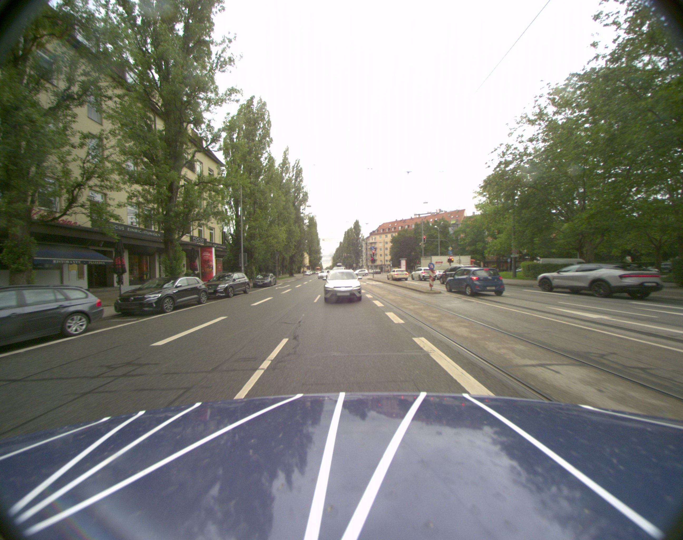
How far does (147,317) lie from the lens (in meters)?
9.76

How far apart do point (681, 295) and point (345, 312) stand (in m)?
16.5

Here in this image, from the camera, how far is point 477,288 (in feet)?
37.9

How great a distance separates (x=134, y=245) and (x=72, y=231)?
4.59 metres

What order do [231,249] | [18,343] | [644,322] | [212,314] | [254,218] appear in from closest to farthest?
1. [18,343]
2. [644,322]
3. [212,314]
4. [254,218]
5. [231,249]

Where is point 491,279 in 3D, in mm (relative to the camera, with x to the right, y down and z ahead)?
(7106, 344, 11464)

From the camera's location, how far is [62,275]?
1628 centimetres

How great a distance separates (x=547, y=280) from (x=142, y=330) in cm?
1983

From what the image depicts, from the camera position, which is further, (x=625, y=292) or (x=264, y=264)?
(x=264, y=264)

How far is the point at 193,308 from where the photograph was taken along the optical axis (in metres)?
11.9

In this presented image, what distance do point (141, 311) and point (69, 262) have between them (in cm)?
1069

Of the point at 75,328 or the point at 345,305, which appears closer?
the point at 75,328

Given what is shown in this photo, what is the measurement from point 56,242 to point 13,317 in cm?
1590

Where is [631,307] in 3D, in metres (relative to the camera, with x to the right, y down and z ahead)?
(10.94, 1.32, 9.09)

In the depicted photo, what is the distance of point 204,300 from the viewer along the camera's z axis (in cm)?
1272

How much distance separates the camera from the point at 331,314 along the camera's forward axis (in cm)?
879

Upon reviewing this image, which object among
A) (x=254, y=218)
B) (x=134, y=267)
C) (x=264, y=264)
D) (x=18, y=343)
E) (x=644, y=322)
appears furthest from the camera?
(x=264, y=264)

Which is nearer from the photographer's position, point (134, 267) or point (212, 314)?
point (212, 314)

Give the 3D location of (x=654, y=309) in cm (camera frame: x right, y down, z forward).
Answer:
(1109, 130, 854)

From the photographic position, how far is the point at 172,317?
31.5 ft

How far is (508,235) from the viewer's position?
118 ft

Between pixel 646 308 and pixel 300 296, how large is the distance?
50.5 ft

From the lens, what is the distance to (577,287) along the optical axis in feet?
41.0
